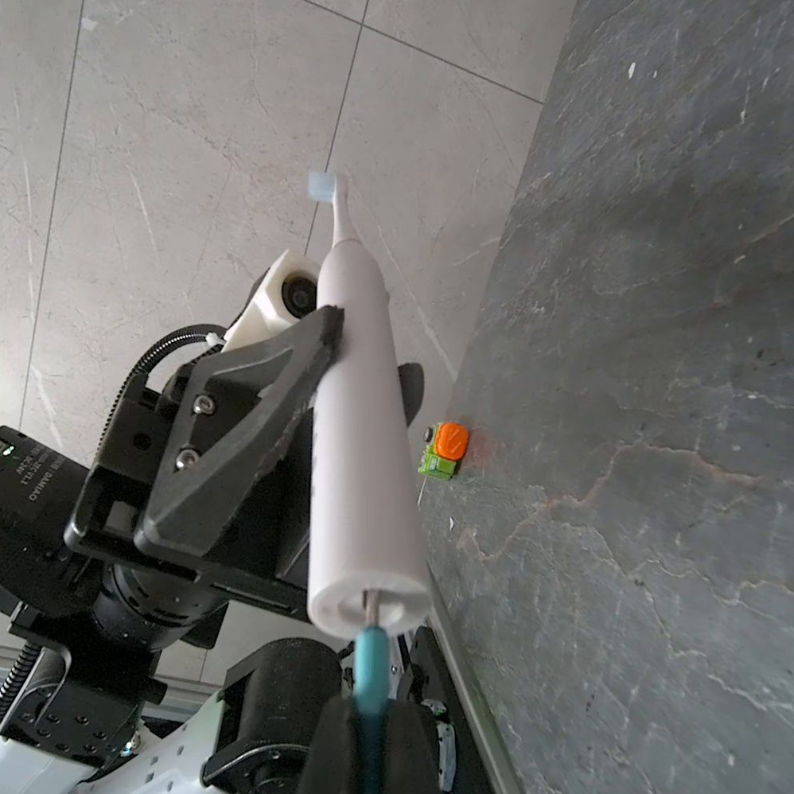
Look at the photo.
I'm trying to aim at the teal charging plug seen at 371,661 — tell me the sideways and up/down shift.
Move 0.1 cm to the left and 1.4 cm up.

